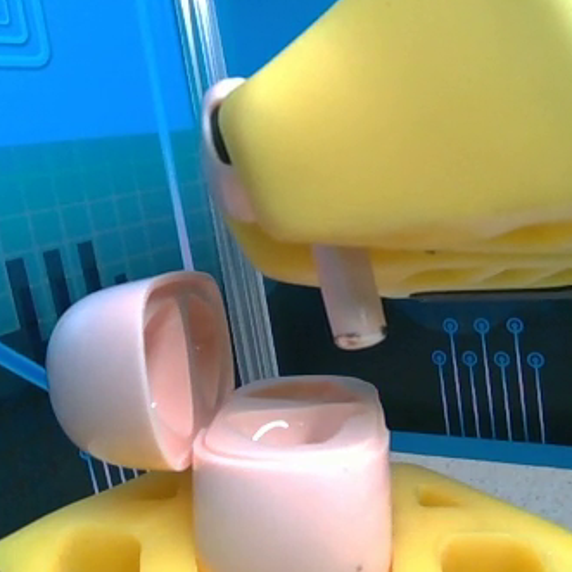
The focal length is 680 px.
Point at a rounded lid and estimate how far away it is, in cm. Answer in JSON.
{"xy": [140, 374], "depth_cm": 6.8}
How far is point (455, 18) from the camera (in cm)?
5.9
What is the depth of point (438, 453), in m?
0.759
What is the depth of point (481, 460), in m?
0.723
